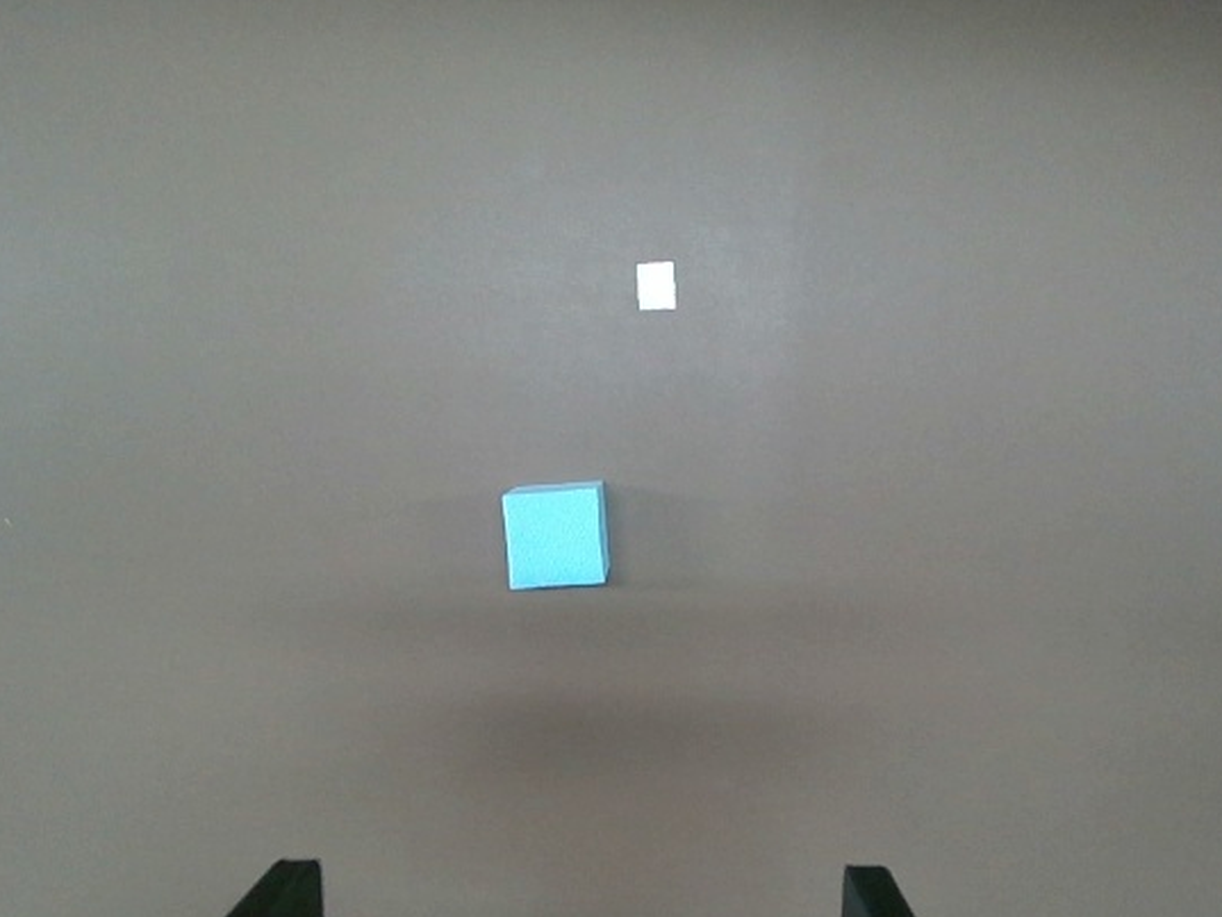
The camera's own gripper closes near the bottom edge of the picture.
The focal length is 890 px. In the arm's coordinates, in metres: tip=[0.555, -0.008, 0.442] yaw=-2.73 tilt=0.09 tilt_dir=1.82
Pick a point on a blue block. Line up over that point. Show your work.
Blue block: pixel (556, 538)
Where the gripper would land: (636, 521)
Offset right in the image ≈ -0.048 m
Offset up in the image ≈ -0.001 m
Image right, in the arm's axes = (cos(yaw), sin(yaw)) = (cos(-2.73), sin(-2.73)) = (-0.916, -0.400)
Image up, in the arm's axes = (-sin(yaw), cos(yaw)) = (0.400, -0.916)
Move = offset right × image right + offset up × image up = -0.048 × (-0.916, -0.400) + (-0.001) × (0.400, -0.916) = (0.044, 0.020) m
Goal = tip + move = (0.555, -0.008) + (0.044, 0.020) = (0.599, 0.012) m
Length of the move = √(0.044² + 0.020²) = 0.048 m
Lined up already (within 0.02 m)? 0.048 ≥ 0.02, so no
